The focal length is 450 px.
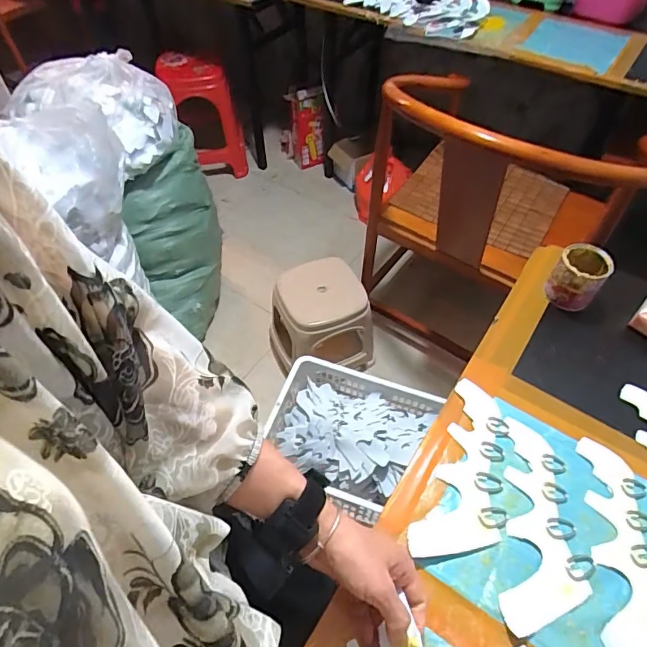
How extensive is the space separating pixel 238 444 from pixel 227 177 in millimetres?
1842

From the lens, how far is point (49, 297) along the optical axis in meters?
0.215

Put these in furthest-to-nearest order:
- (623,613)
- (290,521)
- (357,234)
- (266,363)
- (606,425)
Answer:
(357,234) > (266,363) > (606,425) > (623,613) > (290,521)

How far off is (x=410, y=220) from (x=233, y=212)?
89.3 cm

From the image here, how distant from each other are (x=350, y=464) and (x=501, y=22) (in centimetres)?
125.8

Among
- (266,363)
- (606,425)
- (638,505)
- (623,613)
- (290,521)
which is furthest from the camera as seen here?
(266,363)

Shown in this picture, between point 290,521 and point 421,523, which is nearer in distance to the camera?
point 290,521

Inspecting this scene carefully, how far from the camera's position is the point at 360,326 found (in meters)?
1.230

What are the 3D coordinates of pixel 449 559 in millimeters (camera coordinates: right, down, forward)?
(127, 237, 452)

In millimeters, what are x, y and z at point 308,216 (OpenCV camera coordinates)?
(-60, -428, 1796)

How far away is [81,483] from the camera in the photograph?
189mm

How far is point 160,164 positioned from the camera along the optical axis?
3.793ft

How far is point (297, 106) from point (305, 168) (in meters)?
0.259

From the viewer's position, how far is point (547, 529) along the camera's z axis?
0.467 metres

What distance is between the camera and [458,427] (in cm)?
53.6

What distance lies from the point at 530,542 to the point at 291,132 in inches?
73.82

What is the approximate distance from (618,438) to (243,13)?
1.544 meters

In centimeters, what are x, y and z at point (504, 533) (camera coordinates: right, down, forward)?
(18.7, 21.7, 46.4)

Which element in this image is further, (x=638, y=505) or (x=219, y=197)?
(x=219, y=197)

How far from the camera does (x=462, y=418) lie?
0.544 meters

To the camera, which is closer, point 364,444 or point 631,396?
point 631,396

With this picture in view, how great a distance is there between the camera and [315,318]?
3.896ft

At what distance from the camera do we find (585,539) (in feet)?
1.514
